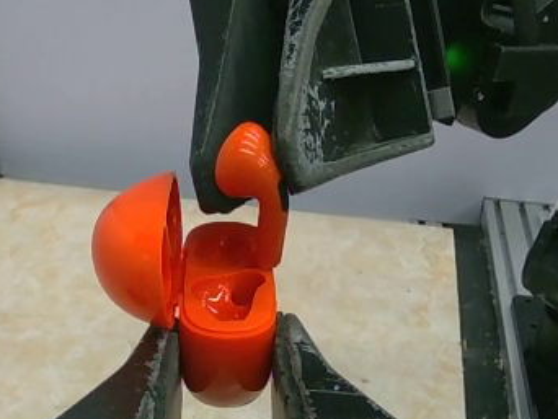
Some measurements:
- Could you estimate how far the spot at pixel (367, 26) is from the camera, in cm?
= 18.5
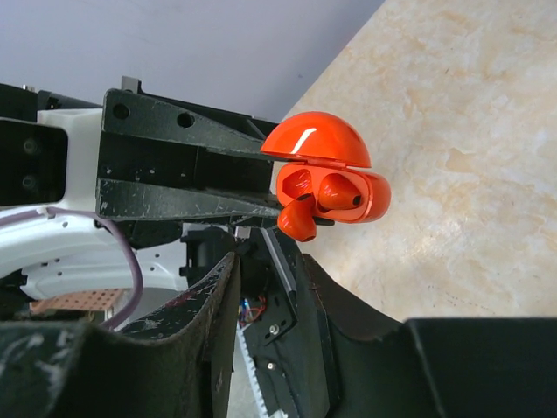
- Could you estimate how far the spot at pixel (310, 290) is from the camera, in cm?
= 10.0
